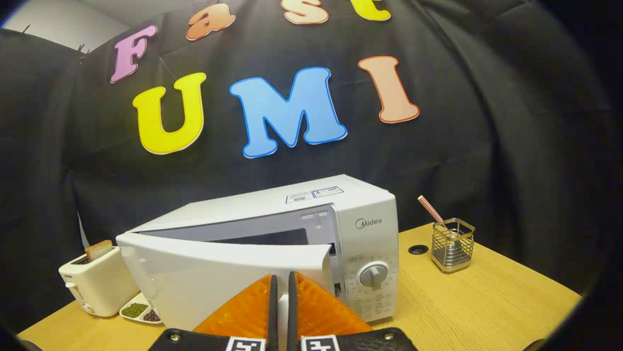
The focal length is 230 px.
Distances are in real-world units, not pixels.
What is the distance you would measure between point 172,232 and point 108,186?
2.492 ft

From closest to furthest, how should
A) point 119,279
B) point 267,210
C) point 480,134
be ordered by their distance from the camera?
point 267,210, point 119,279, point 480,134

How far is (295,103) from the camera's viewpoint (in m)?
0.719

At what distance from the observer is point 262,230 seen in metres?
0.273

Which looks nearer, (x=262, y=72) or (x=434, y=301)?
(x=434, y=301)

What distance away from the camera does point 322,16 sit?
0.730m

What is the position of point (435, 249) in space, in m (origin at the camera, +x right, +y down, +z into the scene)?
(0.292, 0.190, 0.457)

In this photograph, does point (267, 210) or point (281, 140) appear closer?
point (267, 210)

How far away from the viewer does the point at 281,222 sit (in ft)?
0.893

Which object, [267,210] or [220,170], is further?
[220,170]

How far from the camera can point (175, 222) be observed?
30.3cm

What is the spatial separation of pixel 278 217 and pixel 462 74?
35.91 inches

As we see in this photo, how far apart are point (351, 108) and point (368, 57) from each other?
257 mm

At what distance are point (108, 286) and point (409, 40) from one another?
1344 millimetres

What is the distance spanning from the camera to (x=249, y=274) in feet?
0.491

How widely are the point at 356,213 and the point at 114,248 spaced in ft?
2.164

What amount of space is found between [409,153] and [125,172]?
1048 mm

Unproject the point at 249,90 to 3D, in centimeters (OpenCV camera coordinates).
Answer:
(-20.2, -33.1, 71.4)

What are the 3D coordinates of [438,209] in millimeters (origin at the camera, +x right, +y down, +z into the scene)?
(447, 129, 720)

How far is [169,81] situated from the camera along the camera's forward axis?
709 mm

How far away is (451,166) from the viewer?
2.319ft

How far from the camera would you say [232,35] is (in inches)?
28.12

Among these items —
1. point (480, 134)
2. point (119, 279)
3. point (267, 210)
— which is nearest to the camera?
point (267, 210)
